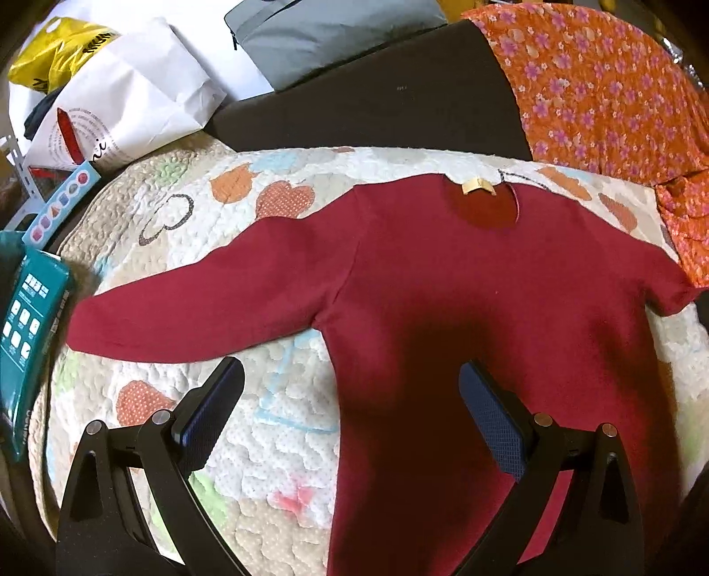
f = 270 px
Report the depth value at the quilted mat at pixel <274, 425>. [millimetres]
190 mm
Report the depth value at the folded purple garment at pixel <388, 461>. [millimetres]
There isn't a folded purple garment in this view.
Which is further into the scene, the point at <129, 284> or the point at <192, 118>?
The point at <192, 118>
